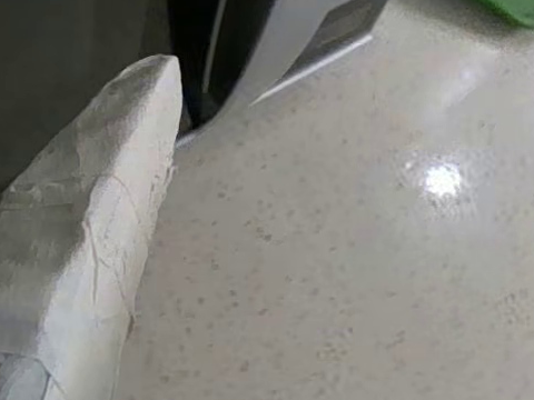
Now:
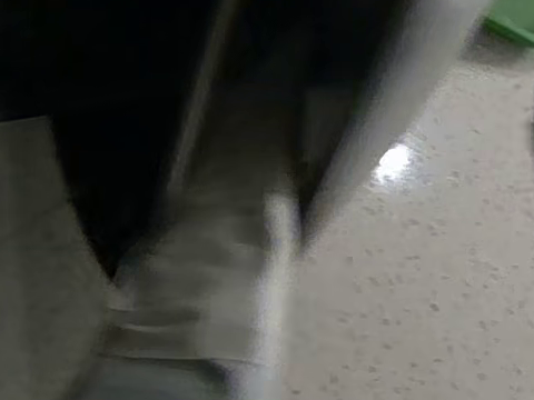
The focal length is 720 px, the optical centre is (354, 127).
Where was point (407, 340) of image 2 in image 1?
[381, 192]
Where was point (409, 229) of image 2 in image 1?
[398, 126]
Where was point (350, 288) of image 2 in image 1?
[348, 152]
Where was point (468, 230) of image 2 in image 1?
[442, 137]
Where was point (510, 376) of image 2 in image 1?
[450, 233]
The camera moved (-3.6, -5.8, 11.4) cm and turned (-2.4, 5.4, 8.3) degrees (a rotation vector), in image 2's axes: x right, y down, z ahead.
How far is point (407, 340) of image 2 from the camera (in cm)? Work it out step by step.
Same point in image 1: (381, 192)
Lens distortion: small
Without the rotation = (381, 192) rotated by (2.4, -5.4, -8.3) degrees = (320, 162)
Shift in y = 162 - 340 = -178 px
Pixels from centre = 162 - 127 = 35 px
Depth = (focal length · move down - pixels from centre · move ahead) / shift = (720 · (-5.8) - 35 · 11.4) / (-178) = (-4176 - 399) / (-178) = -4575 / (-178) = 25.7 cm
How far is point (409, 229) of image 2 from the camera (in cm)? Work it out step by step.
Same point in image 1: (398, 126)
Lens distortion: small
Without the rotation = (398, 126) rotated by (2.4, -5.4, -8.3) degrees = (328, 94)
Shift in y = 94 - 229 = -135 px
Pixels from centre = 94 - 127 = -33 px
Depth = (focal length · move down - pixels from centre · move ahead) / shift = (720 · (-5.8) - (-33) · 11.4) / (-135) = (-4176 - (-376.2)) / (-135) = -3799.8 / (-135) = 28.1 cm
